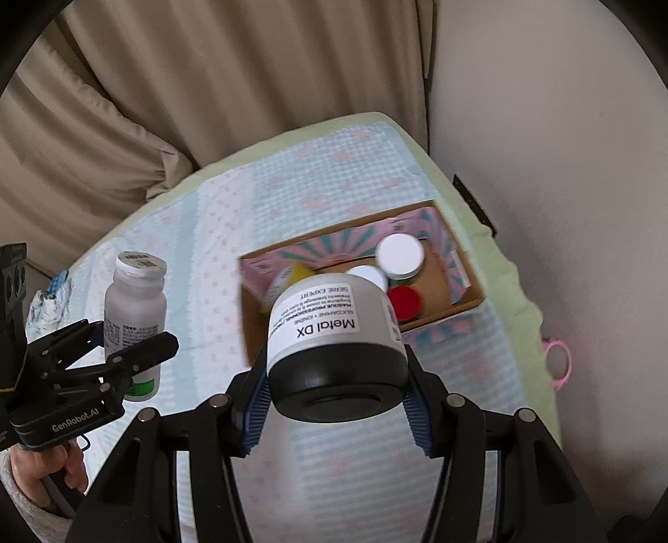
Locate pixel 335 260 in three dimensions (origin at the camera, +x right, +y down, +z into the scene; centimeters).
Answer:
(0.4, -3.6, 42.7)

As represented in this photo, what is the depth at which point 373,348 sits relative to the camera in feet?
0.286

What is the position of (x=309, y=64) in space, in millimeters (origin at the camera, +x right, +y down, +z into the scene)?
(-75, -662, 566)

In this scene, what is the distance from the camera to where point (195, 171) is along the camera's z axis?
761 millimetres

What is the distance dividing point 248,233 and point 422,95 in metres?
0.662

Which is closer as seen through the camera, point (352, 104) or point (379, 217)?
point (379, 217)

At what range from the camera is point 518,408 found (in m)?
0.277

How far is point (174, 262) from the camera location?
0.547m

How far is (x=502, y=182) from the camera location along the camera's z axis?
0.494 meters

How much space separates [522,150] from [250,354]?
0.638 metres

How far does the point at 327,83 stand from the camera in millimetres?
638

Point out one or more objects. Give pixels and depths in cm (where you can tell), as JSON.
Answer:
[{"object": "cardboard box", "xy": [468, 292], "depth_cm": 30.5}, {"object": "plain wall", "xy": [543, 146]}, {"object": "beige curtain", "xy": [230, 84], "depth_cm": 54.6}, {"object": "grey jar", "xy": [334, 334], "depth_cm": 8.8}, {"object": "bed", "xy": [334, 175], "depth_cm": 53.8}]

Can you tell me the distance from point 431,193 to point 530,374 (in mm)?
383

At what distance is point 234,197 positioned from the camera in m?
0.584

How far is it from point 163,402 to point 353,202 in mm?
572

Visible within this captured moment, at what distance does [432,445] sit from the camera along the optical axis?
6.2cm

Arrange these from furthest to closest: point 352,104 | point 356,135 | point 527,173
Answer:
1. point 352,104
2. point 356,135
3. point 527,173
